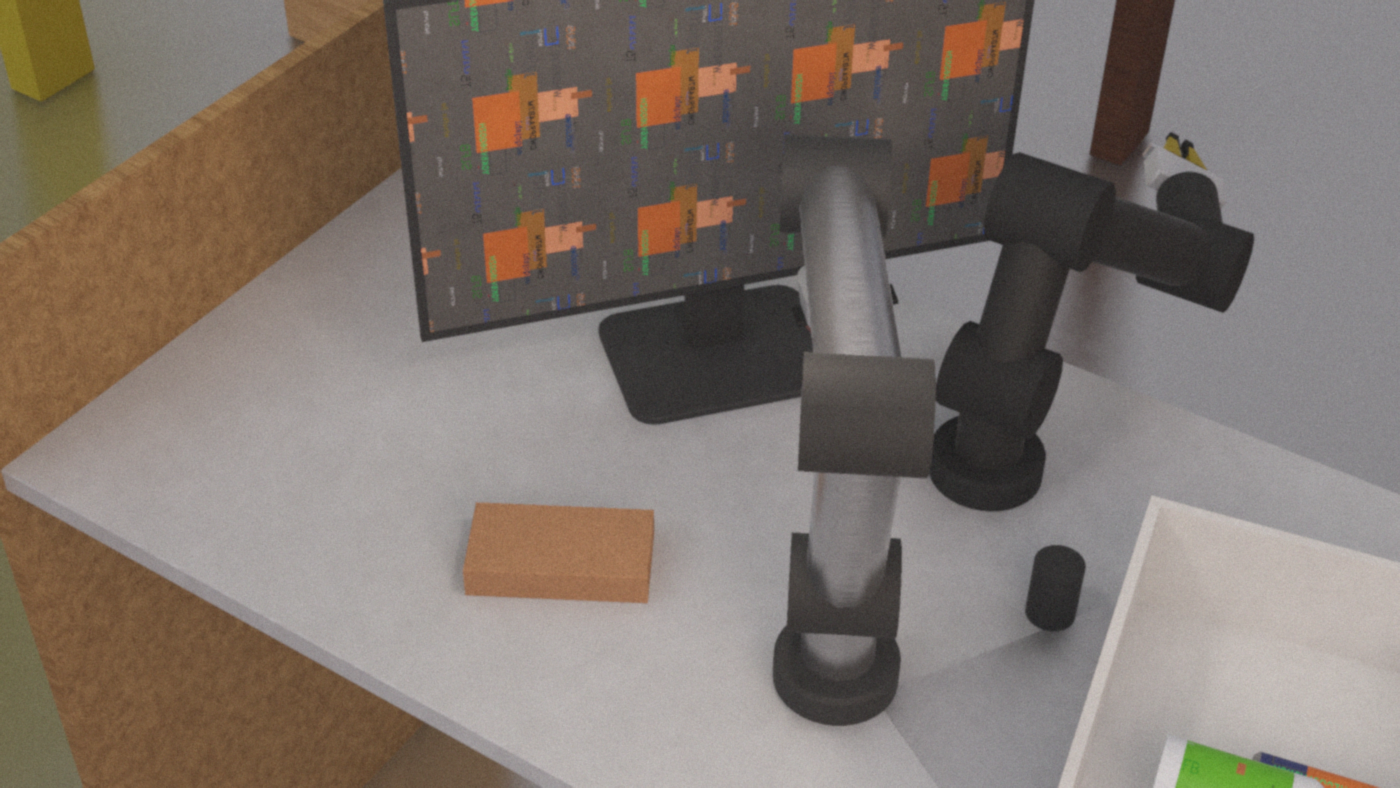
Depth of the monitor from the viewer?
Approx. 180 centimetres
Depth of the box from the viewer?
Approx. 172 centimetres
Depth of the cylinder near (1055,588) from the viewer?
Approx. 167 centimetres
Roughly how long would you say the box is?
Approx. 16 centimetres
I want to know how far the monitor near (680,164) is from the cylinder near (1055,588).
Approx. 52 centimetres
